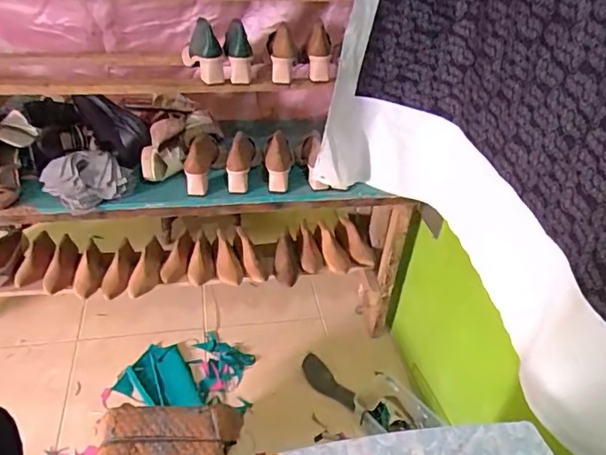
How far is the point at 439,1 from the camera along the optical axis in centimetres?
117.6

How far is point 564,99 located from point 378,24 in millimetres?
476

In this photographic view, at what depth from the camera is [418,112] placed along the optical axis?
4.233 ft

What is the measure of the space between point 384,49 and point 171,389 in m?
1.15

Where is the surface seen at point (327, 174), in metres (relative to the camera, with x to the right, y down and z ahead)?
(0.062, -0.134, 1.321)

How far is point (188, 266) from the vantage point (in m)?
1.67

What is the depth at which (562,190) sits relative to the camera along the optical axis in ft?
2.82

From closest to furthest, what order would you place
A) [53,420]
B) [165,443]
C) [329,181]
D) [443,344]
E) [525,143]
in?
[525,143], [165,443], [329,181], [53,420], [443,344]

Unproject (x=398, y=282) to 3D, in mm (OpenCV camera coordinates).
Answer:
(308, 176, 1676)

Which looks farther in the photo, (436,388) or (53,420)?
(436,388)

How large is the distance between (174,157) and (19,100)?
41.6 centimetres

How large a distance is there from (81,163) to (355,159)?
69.5 cm

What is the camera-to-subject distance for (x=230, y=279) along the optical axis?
1.67 m

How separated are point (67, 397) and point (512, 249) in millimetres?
1314

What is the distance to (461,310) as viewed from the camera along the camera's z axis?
1685mm

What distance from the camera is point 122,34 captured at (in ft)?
4.83

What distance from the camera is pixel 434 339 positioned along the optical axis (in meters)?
1.75

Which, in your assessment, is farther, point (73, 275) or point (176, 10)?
point (73, 275)

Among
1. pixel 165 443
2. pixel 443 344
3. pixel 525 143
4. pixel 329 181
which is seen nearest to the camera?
pixel 525 143

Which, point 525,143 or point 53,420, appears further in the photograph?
point 53,420

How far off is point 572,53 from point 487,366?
3.745ft

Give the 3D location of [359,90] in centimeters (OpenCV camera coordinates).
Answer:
(14.2, -34.5, 130.3)

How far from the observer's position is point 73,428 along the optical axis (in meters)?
1.47
